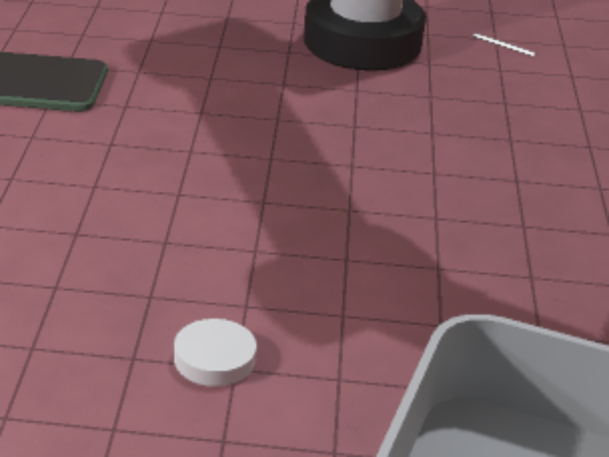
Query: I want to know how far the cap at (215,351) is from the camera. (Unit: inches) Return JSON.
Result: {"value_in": 26.3}
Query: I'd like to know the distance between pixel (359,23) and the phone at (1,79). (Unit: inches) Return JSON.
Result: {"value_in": 11.5}
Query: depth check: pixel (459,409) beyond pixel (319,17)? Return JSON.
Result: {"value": false}
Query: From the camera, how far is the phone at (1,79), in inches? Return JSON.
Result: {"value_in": 36.4}
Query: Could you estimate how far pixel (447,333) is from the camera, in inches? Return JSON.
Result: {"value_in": 24.7}
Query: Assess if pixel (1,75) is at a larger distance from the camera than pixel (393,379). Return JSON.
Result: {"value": true}
